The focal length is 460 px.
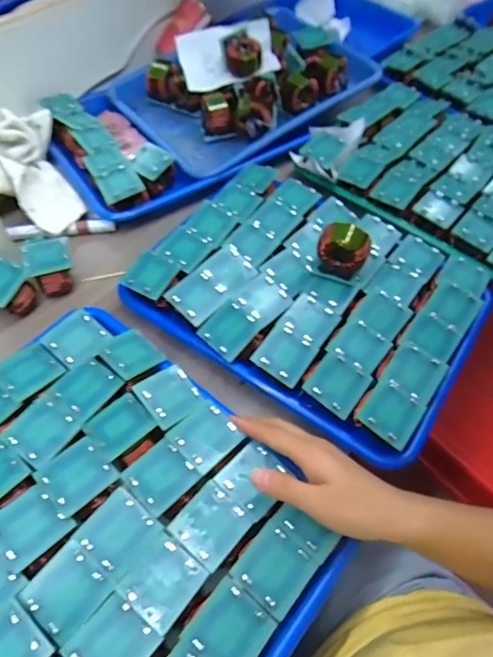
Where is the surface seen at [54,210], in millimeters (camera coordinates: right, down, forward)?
(-225, -137, 540)

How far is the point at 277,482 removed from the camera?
31.1 cm

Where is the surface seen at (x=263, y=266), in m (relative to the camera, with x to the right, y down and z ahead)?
(0.017, -0.063, 0.469)

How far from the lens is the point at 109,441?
0.364 meters

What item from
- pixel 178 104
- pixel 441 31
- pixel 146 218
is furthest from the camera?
pixel 441 31

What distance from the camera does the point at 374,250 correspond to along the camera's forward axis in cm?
48.4

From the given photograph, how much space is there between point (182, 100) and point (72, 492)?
0.563m

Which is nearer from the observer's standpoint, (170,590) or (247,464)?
(170,590)

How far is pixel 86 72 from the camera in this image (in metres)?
0.714

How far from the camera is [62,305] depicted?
506mm

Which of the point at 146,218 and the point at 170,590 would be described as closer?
the point at 170,590

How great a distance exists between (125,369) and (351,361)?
0.639 ft

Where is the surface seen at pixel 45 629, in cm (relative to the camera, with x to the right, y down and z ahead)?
(-12.7, 19.0, 29.1)

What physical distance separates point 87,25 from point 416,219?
56.2cm

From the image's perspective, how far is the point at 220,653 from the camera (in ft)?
0.938

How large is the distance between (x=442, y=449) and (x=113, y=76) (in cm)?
75.6

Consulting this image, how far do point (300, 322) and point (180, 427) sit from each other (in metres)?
0.147

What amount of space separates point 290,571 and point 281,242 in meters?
0.317

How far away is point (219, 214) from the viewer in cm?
50.3

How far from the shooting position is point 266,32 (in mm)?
677

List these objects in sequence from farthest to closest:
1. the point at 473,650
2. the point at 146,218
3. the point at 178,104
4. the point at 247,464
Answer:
the point at 178,104 → the point at 146,218 → the point at 247,464 → the point at 473,650

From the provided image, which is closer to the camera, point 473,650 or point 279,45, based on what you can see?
point 473,650

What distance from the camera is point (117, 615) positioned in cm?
29.8
